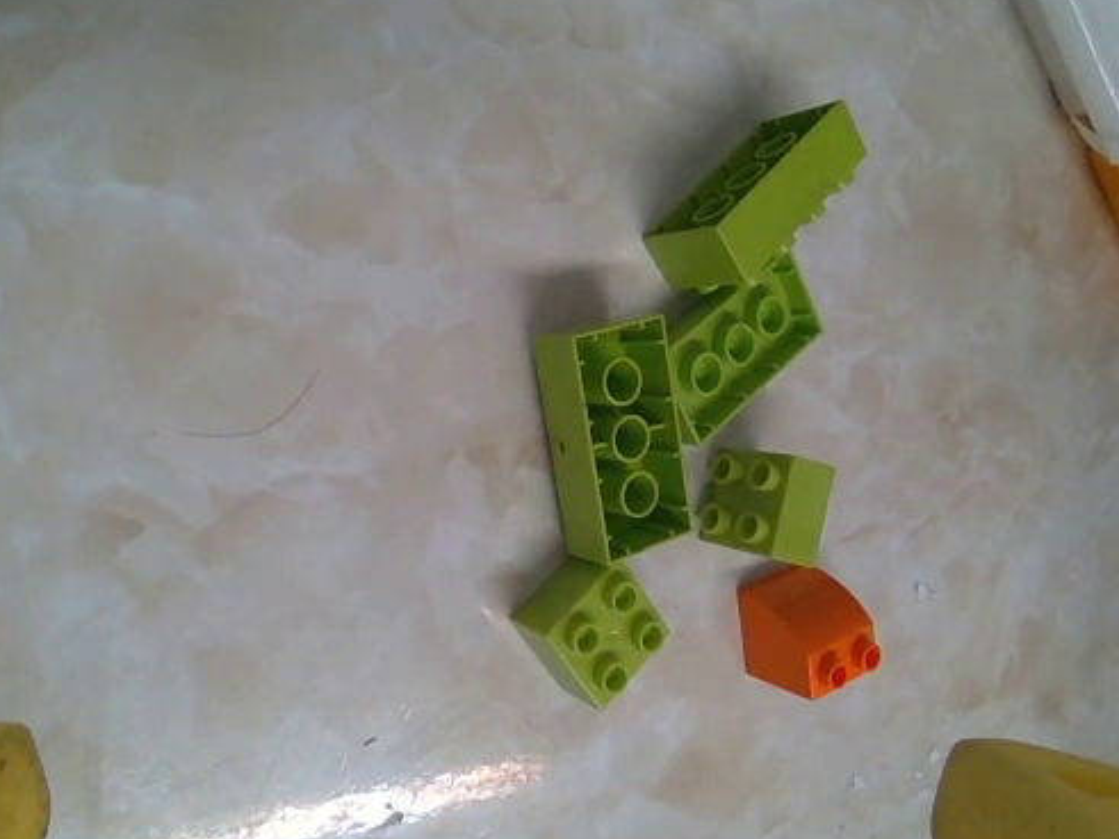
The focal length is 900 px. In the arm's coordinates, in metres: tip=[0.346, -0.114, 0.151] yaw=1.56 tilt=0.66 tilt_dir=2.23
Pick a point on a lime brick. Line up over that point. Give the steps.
Lime brick: at (764, 192)
Going straight down, the gripper lands at: (186, 562)
Error right in the image ≈ 0.150 m
Error up in the image ≈ 0.096 m
Image right, in the arm's axes = (cos(yaw), sin(yaw)) = (cos(1.56), sin(1.56)) = (0.011, 1.000)
Image up, in the arm's axes = (-sin(yaw), cos(yaw)) = (-1.000, 0.011)
Move = error right × image right + error up × image up = 0.150 × (0.011, 1.000) + 0.096 × (-1.000, 0.011) = (-0.094, 0.151) m
Goal = tip + move = (0.346, -0.114) + (-0.094, 0.151) = (0.252, 0.037) m
Length of the move = √((-0.094)² + 0.151²) = 0.178 m
Already lined up (within 0.02 m)? 0.178 ≥ 0.02, so no
